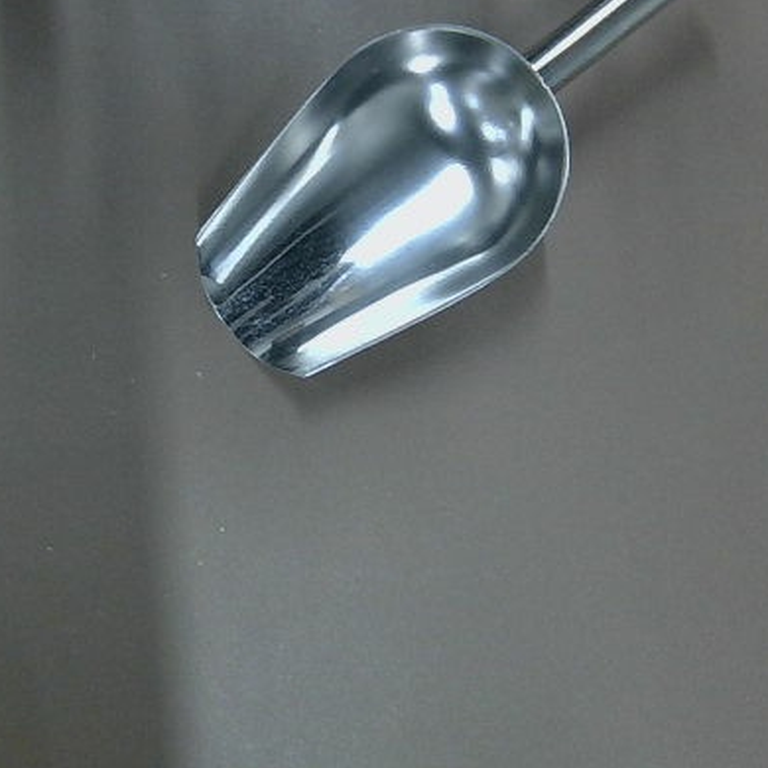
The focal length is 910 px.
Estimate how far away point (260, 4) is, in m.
0.38
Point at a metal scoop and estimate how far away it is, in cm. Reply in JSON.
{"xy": [408, 186], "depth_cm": 34.9}
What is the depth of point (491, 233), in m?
0.34
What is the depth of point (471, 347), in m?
0.37
